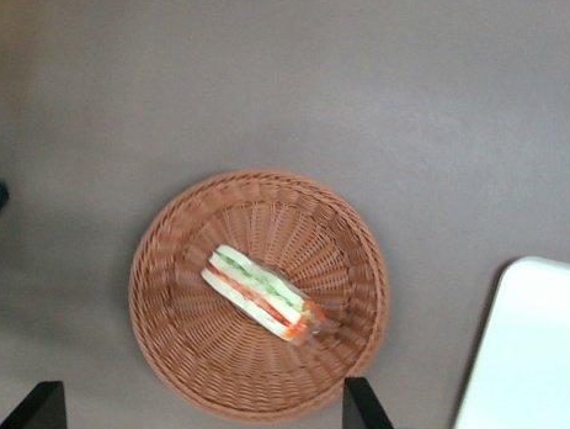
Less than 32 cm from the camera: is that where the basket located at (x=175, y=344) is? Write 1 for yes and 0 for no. 0
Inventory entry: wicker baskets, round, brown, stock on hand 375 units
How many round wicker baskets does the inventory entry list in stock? The entry lists 375 units in stock.
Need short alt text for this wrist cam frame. A wrapped sandwich lies in a round brown wicker basket on a grey surface.
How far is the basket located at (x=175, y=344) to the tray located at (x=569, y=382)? 50.2 cm.
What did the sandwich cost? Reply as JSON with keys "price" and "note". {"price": null, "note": "can't tell the price from a photo"}
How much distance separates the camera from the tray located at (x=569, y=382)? 61.9 cm.
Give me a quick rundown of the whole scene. The camera looks down at a plain grey surface with a round woven basket holding a sandwich with green and red fillings. A pale, round-cornered object is cut off at the right edge, and two dark gripper fingers show along the bottom.
